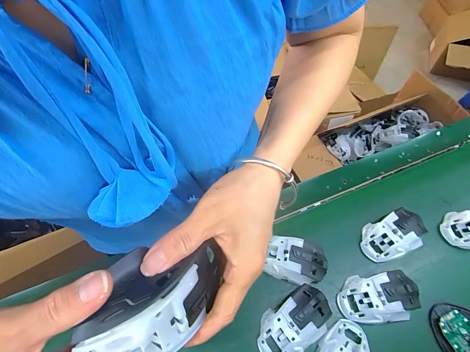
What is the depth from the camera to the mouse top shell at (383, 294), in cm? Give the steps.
Edges: (336, 303), (419, 292)
Real size parallel to the image plane ≈ 12.2 cm
Size in the image = √((419 − 336)² + (303 − 292)²) = 84 px
Focal length ≈ 260 px
Distance = focal length × real size / size in the image = 260 × 12.2 / 84 = 37.8 cm
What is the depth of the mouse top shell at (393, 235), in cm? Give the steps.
Edges: (362, 251), (423, 221)
Real size parallel to the image plane ≈ 11.2 cm
Size in the image = √((423 − 362)² + (251 − 221)²) = 68 px
Distance = focal length × real size / size in the image = 260 × 11.2 / 68 = 42.8 cm
